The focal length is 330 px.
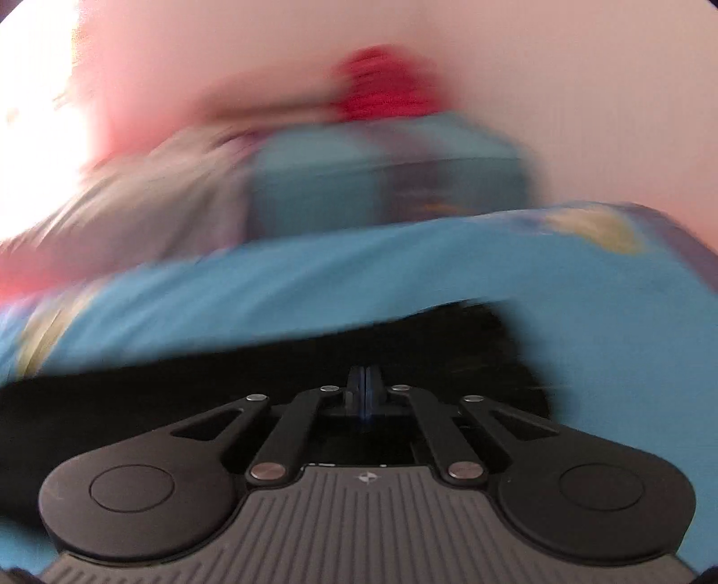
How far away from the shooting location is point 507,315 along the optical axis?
0.210 metres

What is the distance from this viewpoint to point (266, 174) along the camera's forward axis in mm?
658

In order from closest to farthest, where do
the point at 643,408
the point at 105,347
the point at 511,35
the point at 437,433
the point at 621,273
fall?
the point at 437,433
the point at 643,408
the point at 105,347
the point at 621,273
the point at 511,35

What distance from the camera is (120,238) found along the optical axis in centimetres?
62.2

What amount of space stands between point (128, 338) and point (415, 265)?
0.745ft

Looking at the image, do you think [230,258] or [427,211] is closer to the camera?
[230,258]

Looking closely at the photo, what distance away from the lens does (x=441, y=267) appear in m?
0.254

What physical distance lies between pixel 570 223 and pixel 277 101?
0.916 m

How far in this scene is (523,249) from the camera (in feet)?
0.900

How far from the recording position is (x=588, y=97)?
48.6 centimetres

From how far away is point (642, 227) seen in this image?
299 millimetres

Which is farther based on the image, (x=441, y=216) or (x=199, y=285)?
(x=441, y=216)

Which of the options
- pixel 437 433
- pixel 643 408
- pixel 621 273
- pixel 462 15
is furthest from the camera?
pixel 462 15

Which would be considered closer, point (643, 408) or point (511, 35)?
point (643, 408)

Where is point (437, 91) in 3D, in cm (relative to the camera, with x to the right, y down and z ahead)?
(26.0, -73.9, 105.4)

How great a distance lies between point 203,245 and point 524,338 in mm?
682

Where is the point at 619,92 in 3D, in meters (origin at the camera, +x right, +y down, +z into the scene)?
(0.477, -0.378, 0.408)

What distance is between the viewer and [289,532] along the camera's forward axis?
0.041 meters

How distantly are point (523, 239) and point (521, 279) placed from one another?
0.213ft

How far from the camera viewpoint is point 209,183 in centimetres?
63.5

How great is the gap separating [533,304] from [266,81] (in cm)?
103.5

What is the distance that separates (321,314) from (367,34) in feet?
4.053

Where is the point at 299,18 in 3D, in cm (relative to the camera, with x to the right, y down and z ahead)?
(-24.1, -99.9, 89.9)
